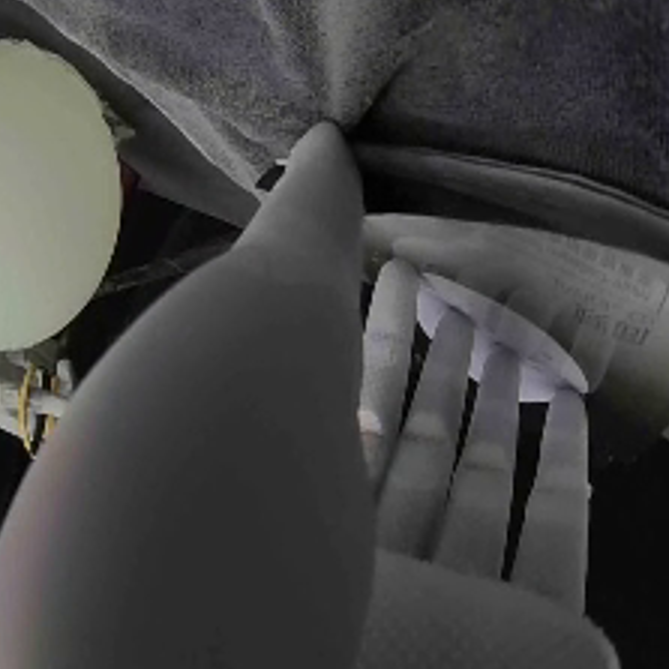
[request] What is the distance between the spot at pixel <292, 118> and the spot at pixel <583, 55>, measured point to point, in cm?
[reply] about 9.2 cm
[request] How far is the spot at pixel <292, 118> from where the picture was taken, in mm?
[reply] about 129 mm
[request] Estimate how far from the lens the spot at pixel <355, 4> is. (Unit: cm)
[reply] about 7.4 cm
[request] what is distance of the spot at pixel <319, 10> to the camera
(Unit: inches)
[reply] about 3.1 in
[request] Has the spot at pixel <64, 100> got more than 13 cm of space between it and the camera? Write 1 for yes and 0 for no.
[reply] 1
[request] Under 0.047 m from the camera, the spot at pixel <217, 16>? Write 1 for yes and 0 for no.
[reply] 0
